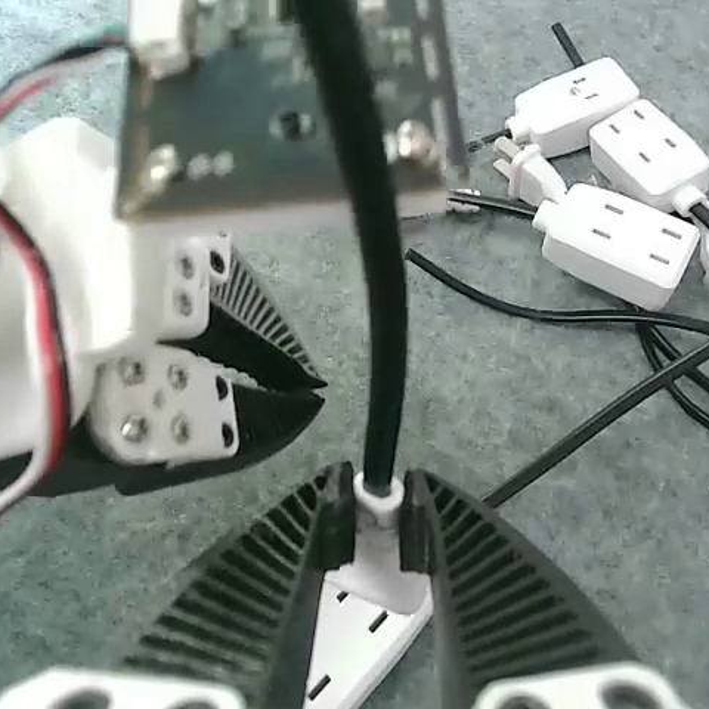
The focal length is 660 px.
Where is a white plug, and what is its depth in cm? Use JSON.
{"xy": [619, 244], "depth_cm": 23.4}
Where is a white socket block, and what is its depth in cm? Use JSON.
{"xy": [649, 158], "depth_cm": 26.8}
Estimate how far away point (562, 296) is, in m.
0.259
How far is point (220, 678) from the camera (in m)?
0.076
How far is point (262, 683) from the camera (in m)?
0.076
